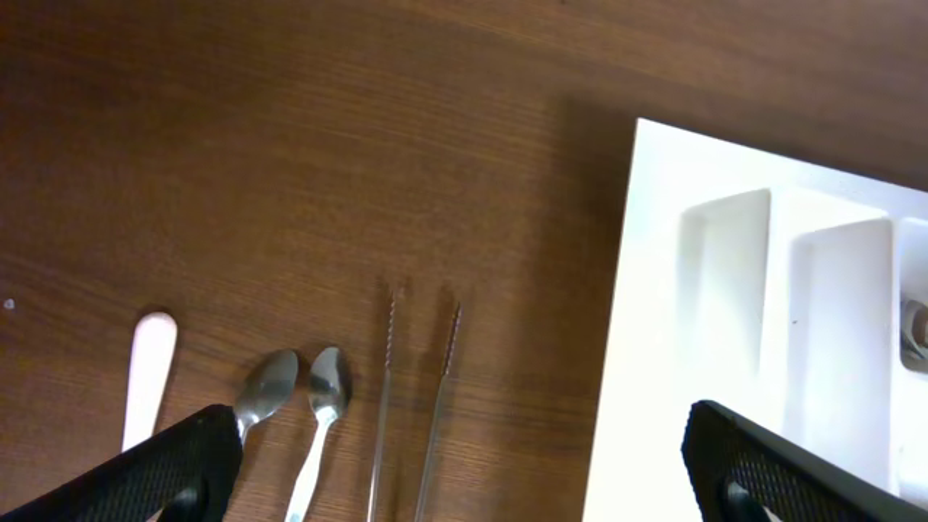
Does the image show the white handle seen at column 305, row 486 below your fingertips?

yes

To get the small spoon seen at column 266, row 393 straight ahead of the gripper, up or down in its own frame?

down

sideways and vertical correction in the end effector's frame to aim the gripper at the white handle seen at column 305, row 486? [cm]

left 9.1 / down 16.0

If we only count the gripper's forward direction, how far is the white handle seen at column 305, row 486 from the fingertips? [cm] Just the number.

11.2

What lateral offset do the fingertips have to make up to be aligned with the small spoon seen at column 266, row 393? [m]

left 0.113

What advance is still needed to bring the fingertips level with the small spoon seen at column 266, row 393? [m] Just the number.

0.134

